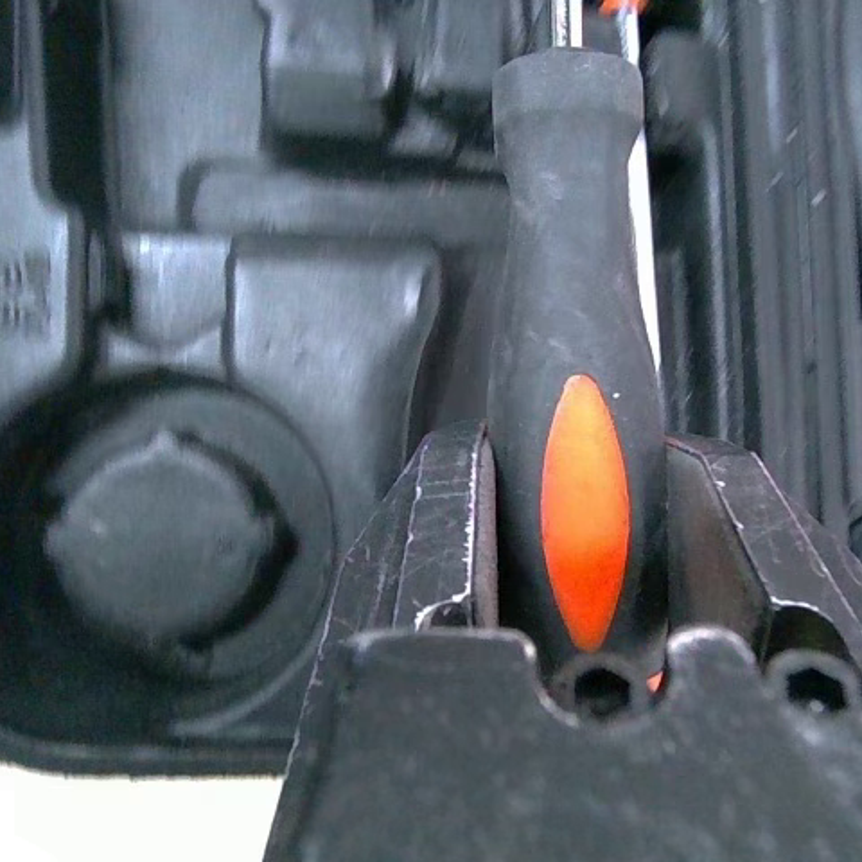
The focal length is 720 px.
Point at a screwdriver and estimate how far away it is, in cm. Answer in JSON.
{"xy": [573, 390], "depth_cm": 8.1}
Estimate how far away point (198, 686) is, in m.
0.107
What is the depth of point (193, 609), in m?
0.110
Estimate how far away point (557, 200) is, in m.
0.086
